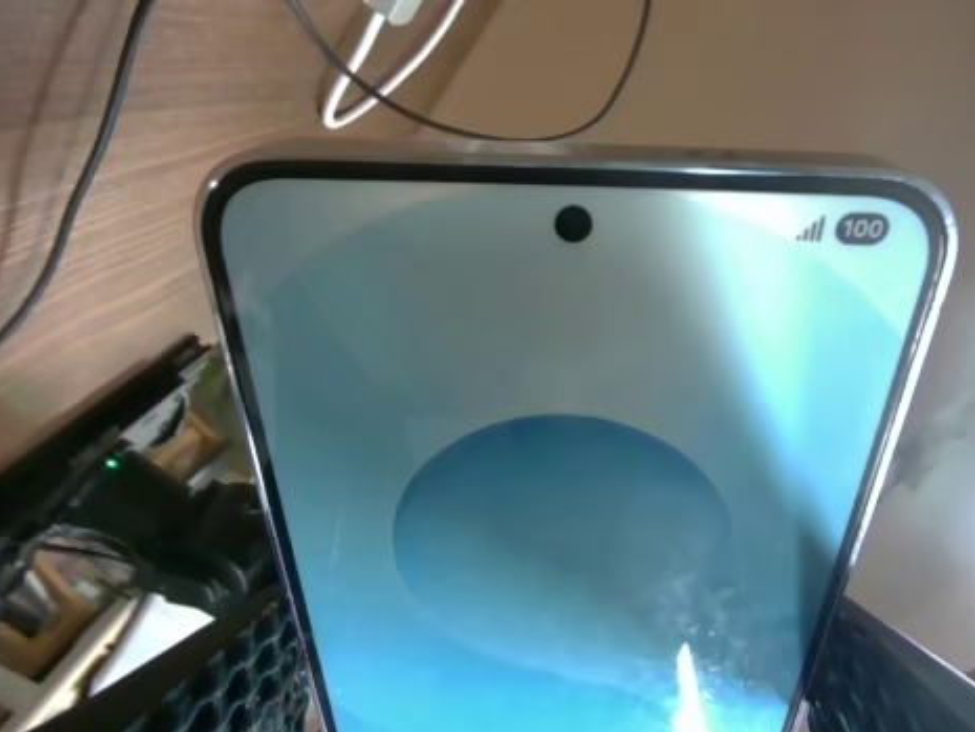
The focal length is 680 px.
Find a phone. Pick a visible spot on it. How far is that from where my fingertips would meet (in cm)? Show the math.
Where the fingertips would meet: at (558, 620), depth ≈ 9.5 cm
Phone: at (575, 345), depth ≈ 6.9 cm
Forward = object depth − fingertip depth = 6.9 − 9.5 = -2.6 cm
Right of the fingertips ≈ 0.2 cm
Down from the fingertips ≈ -3.7 cm
Distance = √(forward² + right² + down²) = √((-2.6)² + 0.2² + (-3.7)²) = 4.5 cm
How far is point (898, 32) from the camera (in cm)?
71.0
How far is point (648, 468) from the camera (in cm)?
7.5
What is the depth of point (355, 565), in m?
0.08
